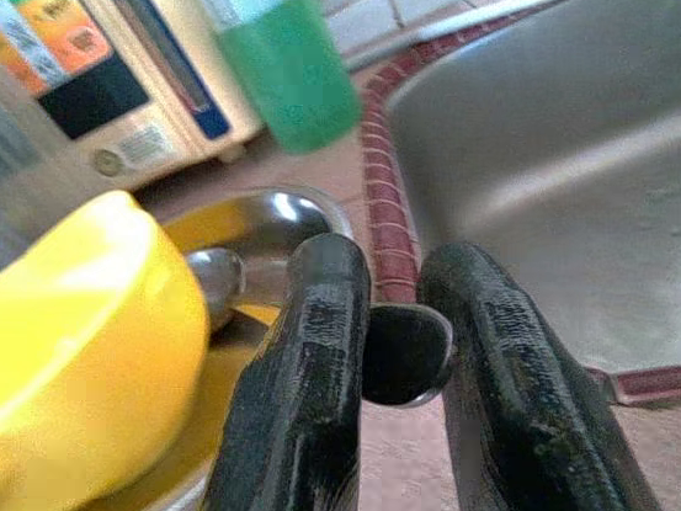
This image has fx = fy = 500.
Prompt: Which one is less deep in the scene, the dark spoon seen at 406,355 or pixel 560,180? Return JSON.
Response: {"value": "dark spoon seen at 406,355"}

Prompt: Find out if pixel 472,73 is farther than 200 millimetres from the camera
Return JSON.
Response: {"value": true}

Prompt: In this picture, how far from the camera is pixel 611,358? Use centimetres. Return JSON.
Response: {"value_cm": 28.9}

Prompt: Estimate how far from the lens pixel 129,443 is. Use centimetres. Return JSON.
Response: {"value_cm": 13.3}

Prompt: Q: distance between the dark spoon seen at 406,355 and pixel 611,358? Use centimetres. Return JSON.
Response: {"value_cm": 26.3}

